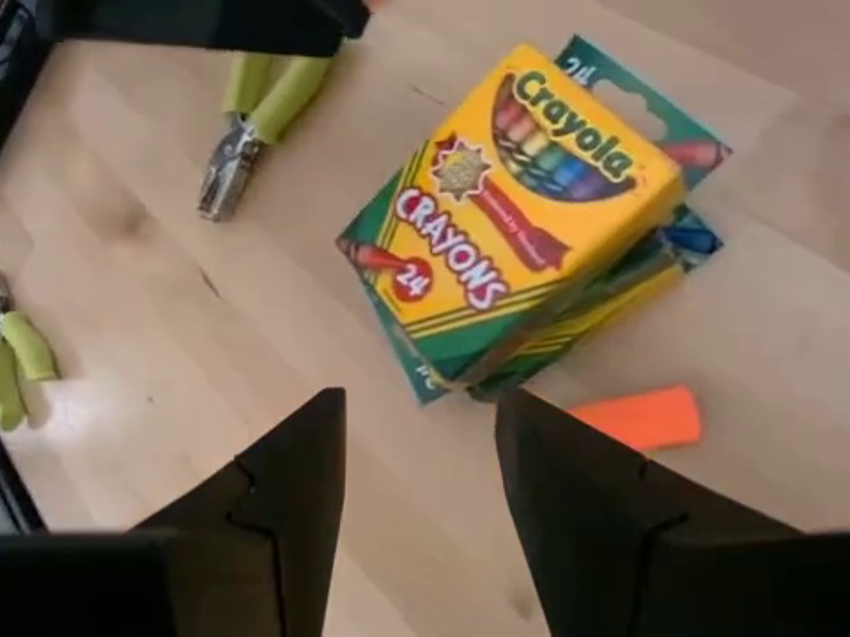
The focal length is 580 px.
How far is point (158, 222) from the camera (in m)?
0.389
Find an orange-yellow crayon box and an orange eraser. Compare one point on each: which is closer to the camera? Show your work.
Orange-yellow crayon box: pixel (535, 186), depth ≈ 18.4 cm
Orange eraser: pixel (649, 422), depth ≈ 22.3 cm
Depths: 18.4 < 22.3
Answer: orange-yellow crayon box
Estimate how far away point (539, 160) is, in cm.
18.4
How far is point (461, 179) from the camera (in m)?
0.197
